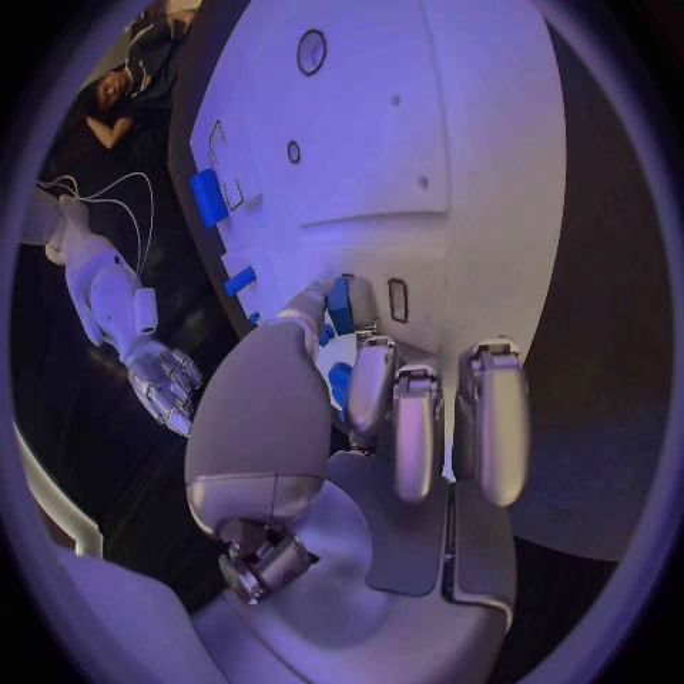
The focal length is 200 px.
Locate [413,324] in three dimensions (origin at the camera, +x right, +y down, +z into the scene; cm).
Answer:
(4.4, -1.0, 12.2)

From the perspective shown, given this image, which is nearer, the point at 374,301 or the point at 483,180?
the point at 483,180

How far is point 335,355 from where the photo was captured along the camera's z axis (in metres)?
0.183

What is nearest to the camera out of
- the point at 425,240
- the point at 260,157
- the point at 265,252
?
the point at 425,240

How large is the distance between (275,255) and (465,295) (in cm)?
15.7

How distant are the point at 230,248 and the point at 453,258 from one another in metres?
0.245

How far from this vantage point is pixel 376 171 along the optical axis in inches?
3.47

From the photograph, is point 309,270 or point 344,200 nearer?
point 344,200

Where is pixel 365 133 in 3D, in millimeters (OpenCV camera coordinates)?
(10, -90, 80)

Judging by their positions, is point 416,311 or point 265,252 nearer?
point 416,311

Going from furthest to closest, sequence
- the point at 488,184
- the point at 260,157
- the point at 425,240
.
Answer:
the point at 260,157, the point at 425,240, the point at 488,184

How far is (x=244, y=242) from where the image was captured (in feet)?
0.609

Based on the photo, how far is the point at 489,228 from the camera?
72mm

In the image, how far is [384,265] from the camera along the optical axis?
115 mm

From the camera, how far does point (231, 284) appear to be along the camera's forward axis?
0.561 feet

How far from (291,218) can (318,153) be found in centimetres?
4.9

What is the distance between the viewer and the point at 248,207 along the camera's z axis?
15.7cm

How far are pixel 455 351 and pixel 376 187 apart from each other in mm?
92

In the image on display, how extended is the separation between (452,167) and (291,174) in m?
0.106

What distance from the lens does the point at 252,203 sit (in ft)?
0.496

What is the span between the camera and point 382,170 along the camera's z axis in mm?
86

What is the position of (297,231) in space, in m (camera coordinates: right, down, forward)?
(-0.039, -0.071, 0.140)

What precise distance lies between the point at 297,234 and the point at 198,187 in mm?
131
